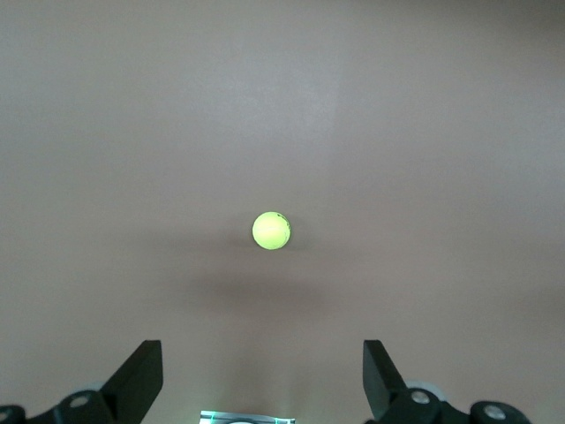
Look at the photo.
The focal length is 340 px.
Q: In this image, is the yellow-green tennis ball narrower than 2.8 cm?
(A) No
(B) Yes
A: A
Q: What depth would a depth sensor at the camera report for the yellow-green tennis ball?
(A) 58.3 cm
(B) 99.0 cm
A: A
